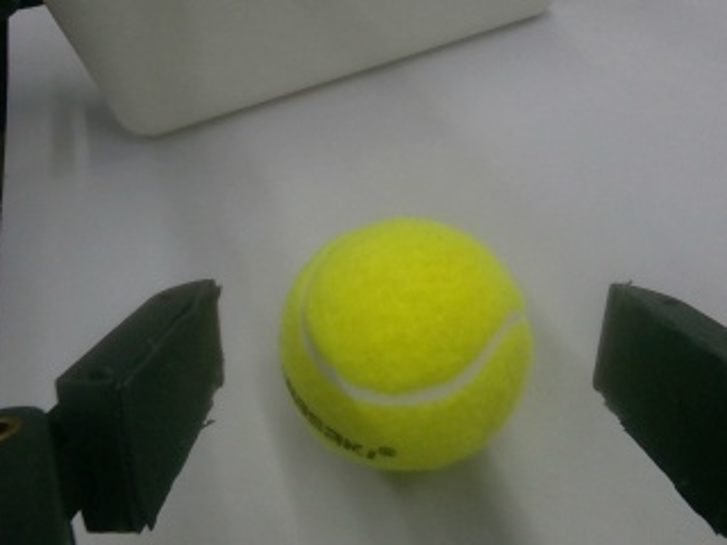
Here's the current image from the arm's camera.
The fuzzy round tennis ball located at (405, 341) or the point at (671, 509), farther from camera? the point at (671, 509)
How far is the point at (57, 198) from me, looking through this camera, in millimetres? about 238 millimetres
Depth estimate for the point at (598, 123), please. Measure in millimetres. about 239 millimetres
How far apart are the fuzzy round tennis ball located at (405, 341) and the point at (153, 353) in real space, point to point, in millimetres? about 53 millimetres
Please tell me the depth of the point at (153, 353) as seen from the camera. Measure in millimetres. about 68 millimetres
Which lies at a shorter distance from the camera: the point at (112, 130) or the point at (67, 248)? the point at (67, 248)
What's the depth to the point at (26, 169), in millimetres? about 255 millimetres
